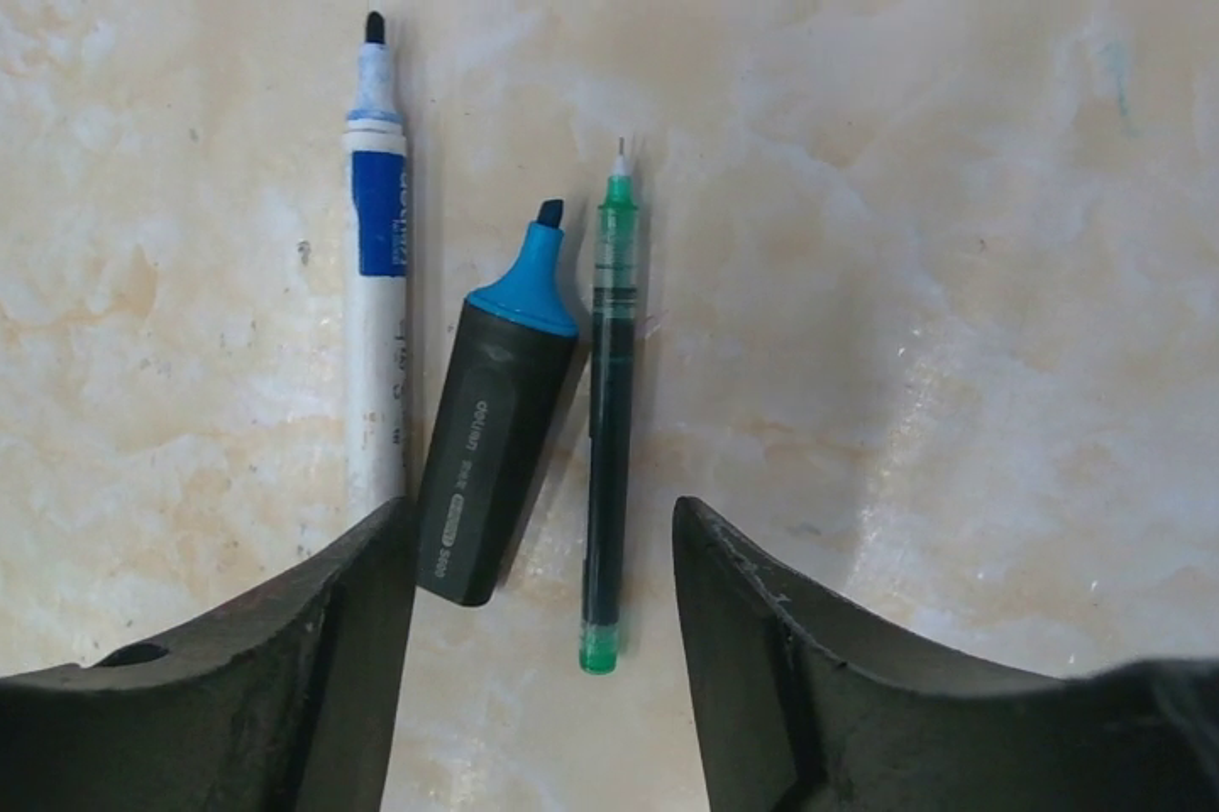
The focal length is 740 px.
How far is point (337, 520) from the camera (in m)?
0.202
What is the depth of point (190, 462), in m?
0.213
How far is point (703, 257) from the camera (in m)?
0.162
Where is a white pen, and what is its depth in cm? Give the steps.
Pixel: (373, 139)
Endpoints: (346, 267), (407, 267)
Span in the image = 407 − 346 = 61 px
Actual span ≈ 1.4 cm
Depth = focal length × actual span / span in the image = 740 × 1.4 / 61 = 17.0 cm
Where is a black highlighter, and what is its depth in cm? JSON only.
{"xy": [518, 334], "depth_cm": 16.0}
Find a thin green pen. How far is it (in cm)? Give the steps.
Pixel: (612, 312)
Endpoints: (600, 672), (620, 140)
Span in the image = √((620 − 600)² + (672 − 140)²) = 532 px
Actual span ≈ 12.4 cm
Depth = focal length × actual span / span in the image = 740 × 12.4 / 532 = 17.2 cm
